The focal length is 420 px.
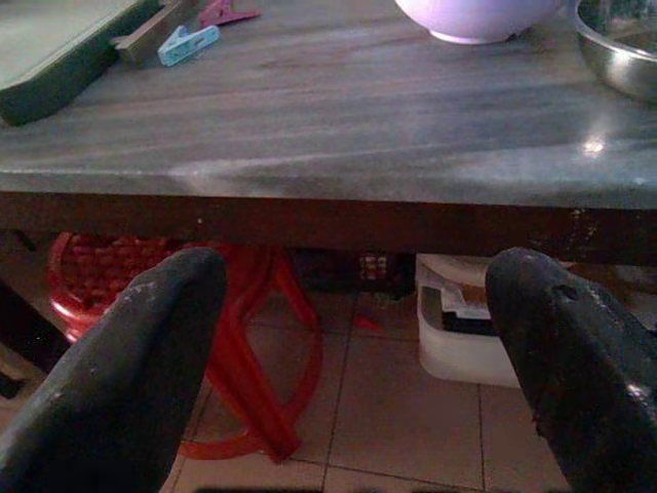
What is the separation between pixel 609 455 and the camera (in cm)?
6.2

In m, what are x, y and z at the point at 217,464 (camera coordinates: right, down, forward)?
(-0.217, 0.404, 0.763)

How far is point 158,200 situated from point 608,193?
0.228m

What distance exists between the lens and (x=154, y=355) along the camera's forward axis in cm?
6.4

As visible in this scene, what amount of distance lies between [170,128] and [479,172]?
0.181 m

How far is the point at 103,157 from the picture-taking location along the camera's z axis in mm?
238

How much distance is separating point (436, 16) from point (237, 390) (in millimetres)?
529

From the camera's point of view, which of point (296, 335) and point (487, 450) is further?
point (296, 335)

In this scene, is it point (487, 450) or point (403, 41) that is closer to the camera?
point (403, 41)

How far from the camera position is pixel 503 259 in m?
0.099

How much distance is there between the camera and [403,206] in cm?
20.8

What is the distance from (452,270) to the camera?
648mm

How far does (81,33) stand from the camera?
0.329m

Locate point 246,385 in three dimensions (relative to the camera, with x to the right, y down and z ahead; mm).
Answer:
(-127, 202, 600)

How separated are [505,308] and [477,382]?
80.8 cm

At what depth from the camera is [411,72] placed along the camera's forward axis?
259 mm

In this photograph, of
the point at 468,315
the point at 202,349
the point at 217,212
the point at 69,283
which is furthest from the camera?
the point at 468,315

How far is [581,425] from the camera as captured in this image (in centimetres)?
6.7

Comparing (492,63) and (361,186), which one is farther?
(492,63)

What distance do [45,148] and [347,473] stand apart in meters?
0.712

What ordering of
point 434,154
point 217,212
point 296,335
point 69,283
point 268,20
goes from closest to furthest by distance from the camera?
point 434,154, point 217,212, point 268,20, point 69,283, point 296,335

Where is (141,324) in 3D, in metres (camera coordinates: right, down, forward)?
(-0.030, 0.012, 0.064)

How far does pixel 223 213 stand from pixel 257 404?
0.489 metres
